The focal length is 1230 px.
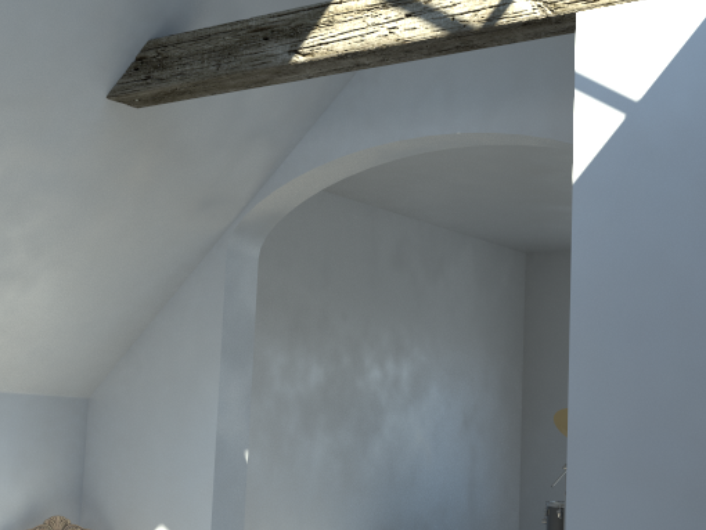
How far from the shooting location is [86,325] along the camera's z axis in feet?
22.1

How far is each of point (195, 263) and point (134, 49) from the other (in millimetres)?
1659

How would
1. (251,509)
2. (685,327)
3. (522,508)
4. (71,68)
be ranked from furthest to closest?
(522,508)
(251,509)
(71,68)
(685,327)

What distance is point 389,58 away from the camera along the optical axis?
4.82 meters

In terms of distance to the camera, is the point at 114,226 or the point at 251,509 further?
the point at 251,509

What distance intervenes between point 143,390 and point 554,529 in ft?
10.4

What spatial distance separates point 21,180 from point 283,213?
1610 millimetres

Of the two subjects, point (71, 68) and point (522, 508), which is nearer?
point (71, 68)

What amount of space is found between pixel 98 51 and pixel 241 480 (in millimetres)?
2548

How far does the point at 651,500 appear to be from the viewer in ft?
12.3

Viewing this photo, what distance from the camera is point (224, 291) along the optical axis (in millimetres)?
6729

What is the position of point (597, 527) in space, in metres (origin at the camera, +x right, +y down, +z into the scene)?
(0.78, 0.84, 3.86)

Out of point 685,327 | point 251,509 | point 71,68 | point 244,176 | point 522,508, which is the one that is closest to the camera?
point 685,327

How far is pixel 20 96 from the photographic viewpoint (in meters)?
5.34

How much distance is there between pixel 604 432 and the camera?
3.89 meters

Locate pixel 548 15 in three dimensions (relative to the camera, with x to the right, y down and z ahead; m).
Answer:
(0.68, -0.87, 4.26)

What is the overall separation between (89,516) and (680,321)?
4360 millimetres

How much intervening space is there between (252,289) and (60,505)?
64.8 inches

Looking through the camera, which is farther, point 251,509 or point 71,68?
point 251,509

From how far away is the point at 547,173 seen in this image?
8.20 m

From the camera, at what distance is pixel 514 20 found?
14.3 ft

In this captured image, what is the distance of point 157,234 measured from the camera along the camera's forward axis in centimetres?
649

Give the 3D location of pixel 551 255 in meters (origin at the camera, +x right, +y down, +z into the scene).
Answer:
(1.86, -0.09, 11.38)
